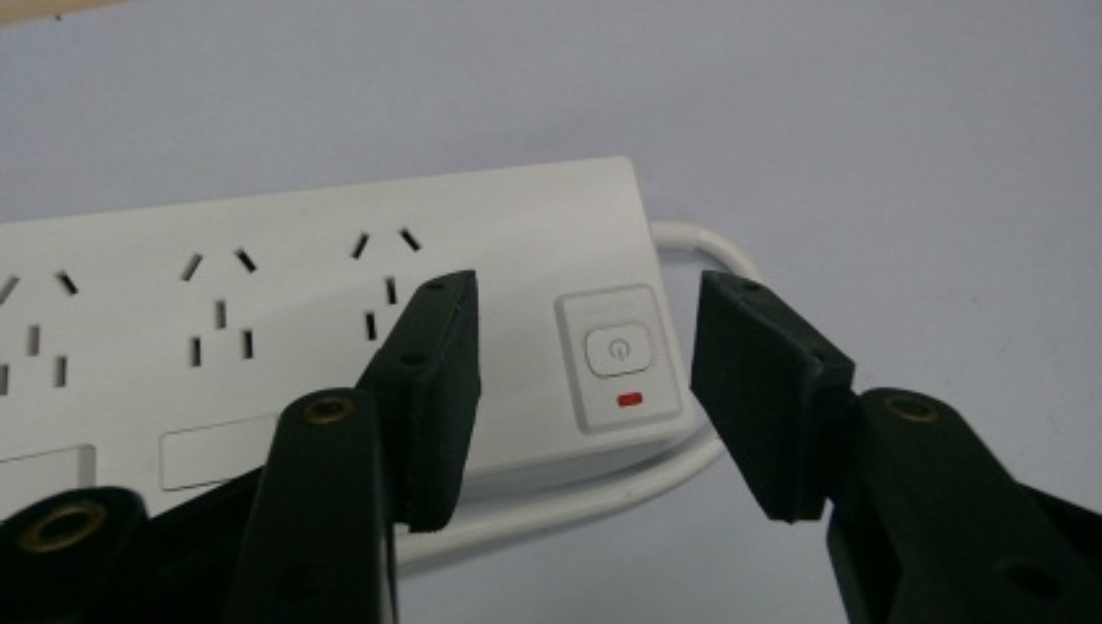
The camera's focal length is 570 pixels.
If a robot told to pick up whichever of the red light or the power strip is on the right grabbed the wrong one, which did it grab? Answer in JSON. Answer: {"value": "the power strip"}
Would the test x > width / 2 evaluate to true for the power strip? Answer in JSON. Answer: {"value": "no"}
